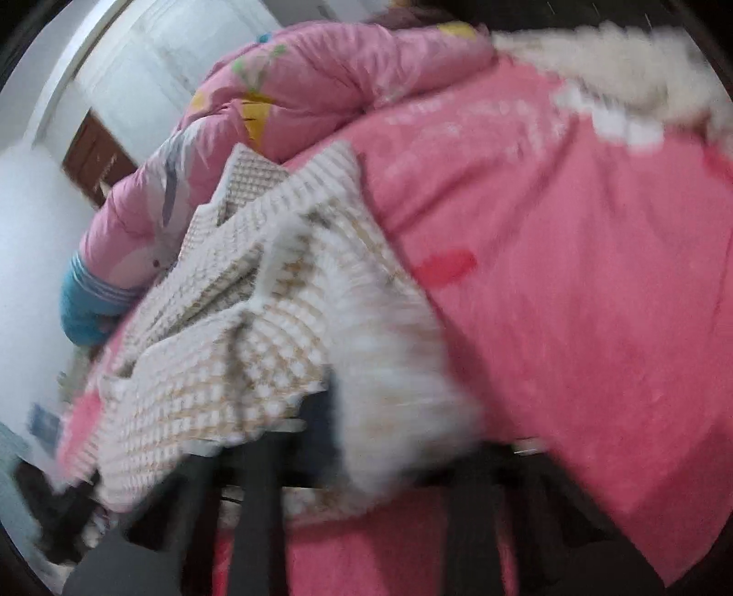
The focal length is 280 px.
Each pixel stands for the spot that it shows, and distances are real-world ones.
Straight-line distance, the spot at 484,425 to the spot at 421,153: 221mm.
The camera's distance to the spot at 421,153 comes out to 222mm.
The camera sees the spot at 307,194 at a depth of 232mm.
Comparing how far the spot at 150,151 and the spot at 339,80 are from the camera, the nearer is the spot at 339,80.
Relative to the camera, the spot at 418,120 sits at a depth of 301mm.
The spot at 484,425 sits 85mm from the camera.
In this image, the depth of the spot at 162,218 is roughly 522mm.
